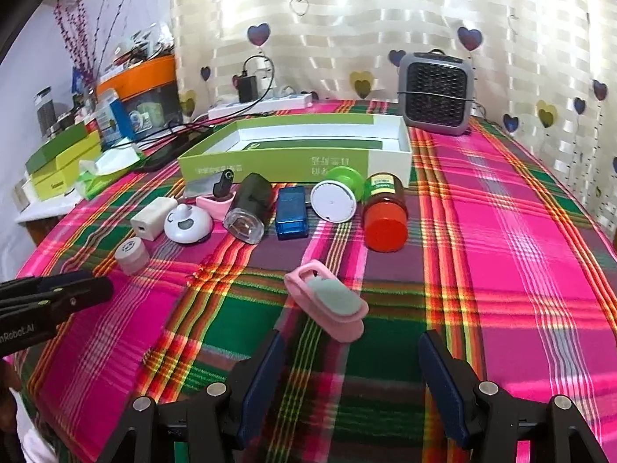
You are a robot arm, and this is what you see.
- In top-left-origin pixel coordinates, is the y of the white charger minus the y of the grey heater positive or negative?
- Positive.
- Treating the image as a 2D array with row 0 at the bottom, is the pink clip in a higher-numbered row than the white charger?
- No.
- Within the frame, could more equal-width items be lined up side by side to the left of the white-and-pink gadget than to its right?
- No.
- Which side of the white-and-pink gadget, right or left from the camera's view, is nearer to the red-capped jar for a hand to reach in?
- Right.
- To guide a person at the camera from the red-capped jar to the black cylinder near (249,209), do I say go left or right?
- Left.
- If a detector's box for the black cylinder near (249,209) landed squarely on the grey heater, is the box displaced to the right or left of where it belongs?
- Right.
